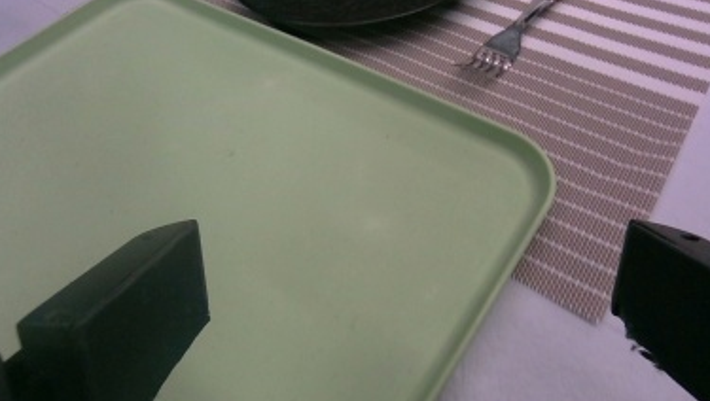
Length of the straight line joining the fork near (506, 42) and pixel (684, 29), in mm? Best guess: 113 mm.
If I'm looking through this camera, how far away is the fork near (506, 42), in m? The camera is 0.267 m from the fork near (506, 42).
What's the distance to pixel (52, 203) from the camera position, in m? About 0.243 m from the camera.
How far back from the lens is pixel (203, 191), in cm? I'd say 23.3 cm.
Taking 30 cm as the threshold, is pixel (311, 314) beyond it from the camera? nope
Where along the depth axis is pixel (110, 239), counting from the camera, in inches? 8.8 in or so.
